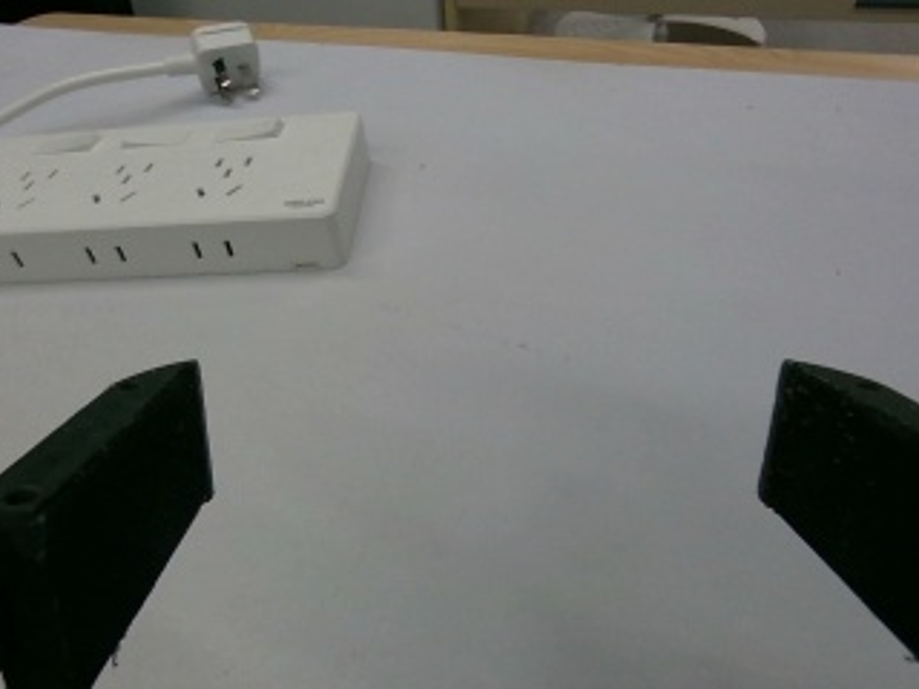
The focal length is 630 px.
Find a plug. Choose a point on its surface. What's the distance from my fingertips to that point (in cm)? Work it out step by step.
Where the fingertips would meet: pixel (476, 380), depth ≈ 11.2 cm
Plug: pixel (222, 41), depth ≈ 35.1 cm
Ahead = object depth - fingertip depth = 35.1 - 11.2 = 23.9 cm
Right of the fingertips ≈ -12.4 cm
Down from the fingertips ≈ -17.8 cm
Distance = sqrt(ahead^2 + right^2 + down^2) = sqrt(23.9^2 + (-12.4)^2 + (-17.8)^2) = 32.3 cm
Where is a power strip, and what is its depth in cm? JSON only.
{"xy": [228, 196], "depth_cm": 23.8}
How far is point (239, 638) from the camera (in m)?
0.140
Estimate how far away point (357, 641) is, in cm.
13.7
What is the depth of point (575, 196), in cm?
25.8
